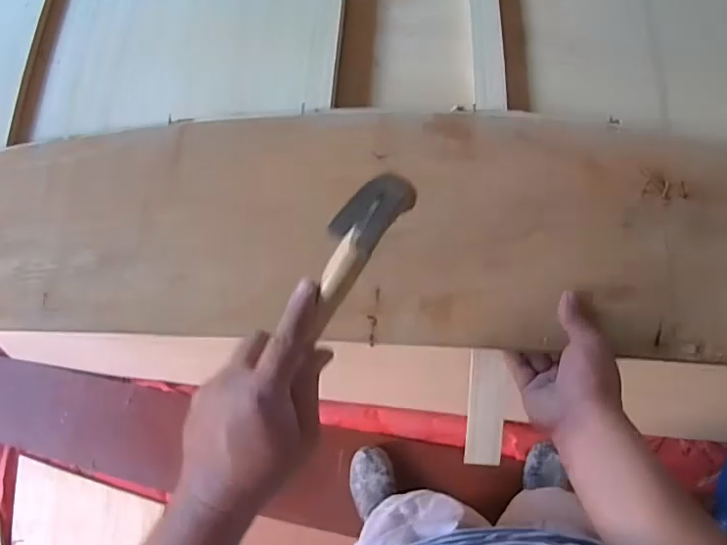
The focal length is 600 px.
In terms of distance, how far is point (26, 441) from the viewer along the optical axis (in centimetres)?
146.6

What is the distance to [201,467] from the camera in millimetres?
371

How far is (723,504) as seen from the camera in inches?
46.89

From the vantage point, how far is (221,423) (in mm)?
369

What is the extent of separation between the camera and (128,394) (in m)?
1.429

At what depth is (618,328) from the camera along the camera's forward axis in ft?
1.668

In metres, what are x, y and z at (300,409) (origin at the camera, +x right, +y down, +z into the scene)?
(-0.042, 0.091, 0.390)

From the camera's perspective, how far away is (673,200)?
1.774 feet

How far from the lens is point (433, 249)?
554 mm

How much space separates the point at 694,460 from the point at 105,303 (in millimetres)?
1267

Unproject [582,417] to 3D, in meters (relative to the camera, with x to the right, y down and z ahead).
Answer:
(0.173, 0.107, 0.438)

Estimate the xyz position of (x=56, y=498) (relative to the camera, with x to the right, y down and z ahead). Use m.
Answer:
(-0.843, 0.599, 1.407)

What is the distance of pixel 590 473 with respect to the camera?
0.413m
